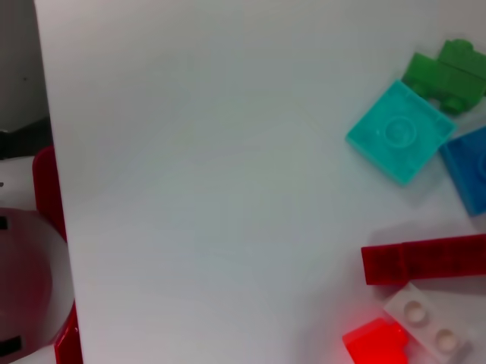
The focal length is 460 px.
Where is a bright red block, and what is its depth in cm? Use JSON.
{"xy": [377, 343], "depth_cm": 17.9}
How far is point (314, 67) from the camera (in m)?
0.207
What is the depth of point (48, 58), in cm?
22.2
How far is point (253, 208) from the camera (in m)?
0.203
